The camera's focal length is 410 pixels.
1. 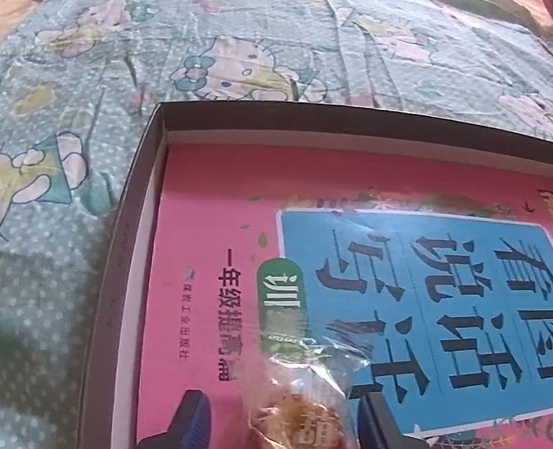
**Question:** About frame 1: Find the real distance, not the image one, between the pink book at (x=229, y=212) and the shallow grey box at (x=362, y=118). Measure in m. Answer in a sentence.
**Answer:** They're about 0.093 m apart.

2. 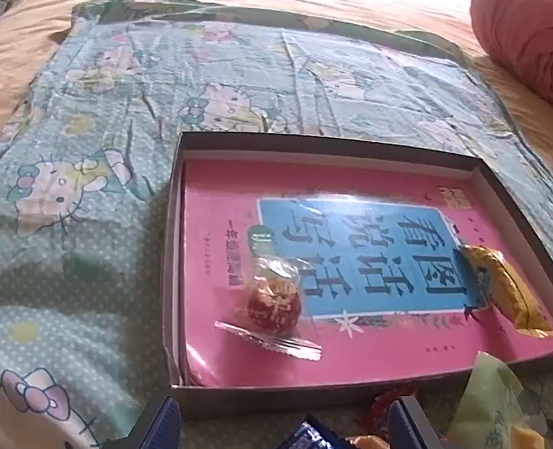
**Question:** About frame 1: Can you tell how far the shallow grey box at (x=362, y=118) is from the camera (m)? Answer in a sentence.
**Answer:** The camera is 0.225 m from the shallow grey box at (x=362, y=118).

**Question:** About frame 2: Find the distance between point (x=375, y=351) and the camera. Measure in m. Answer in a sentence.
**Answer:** The depth is 0.242 m.

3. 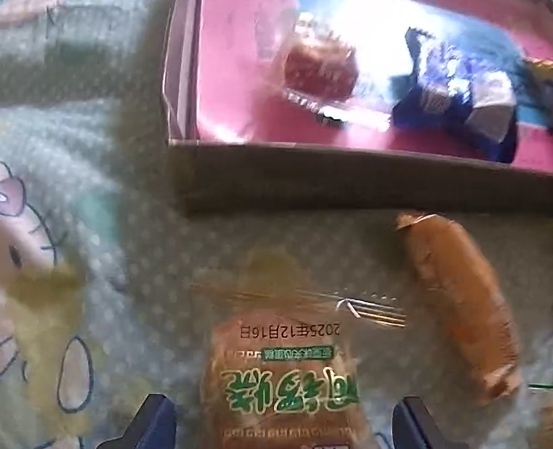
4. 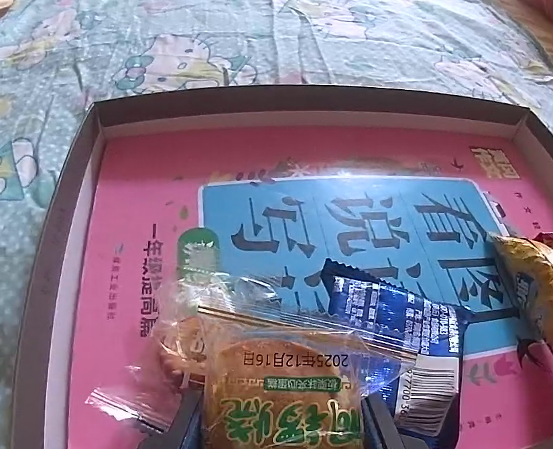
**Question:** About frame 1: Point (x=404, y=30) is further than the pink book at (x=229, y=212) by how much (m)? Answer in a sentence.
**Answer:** Point (x=404, y=30) sits 0.190 m further back.

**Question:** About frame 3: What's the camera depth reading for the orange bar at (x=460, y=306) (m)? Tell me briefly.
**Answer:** Around 0.125 m.

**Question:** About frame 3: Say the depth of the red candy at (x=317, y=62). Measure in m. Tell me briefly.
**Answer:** Estimated at 0.155 m.

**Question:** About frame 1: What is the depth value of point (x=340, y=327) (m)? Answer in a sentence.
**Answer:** Its depth is about 0.162 m.

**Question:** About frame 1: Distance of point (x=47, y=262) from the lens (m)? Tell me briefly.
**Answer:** 0.164 m.

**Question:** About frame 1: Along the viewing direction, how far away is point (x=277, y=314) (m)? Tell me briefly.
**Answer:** Close to 0.163 m.

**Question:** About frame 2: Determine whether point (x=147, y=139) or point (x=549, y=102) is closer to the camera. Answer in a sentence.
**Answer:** That's point (x=147, y=139).

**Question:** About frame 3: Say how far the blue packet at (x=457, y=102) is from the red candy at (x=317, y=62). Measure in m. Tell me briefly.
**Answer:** Somewhere around 0.063 m.

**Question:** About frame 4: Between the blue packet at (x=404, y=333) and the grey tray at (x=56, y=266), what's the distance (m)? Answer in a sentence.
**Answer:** I'd say 0.145 m.

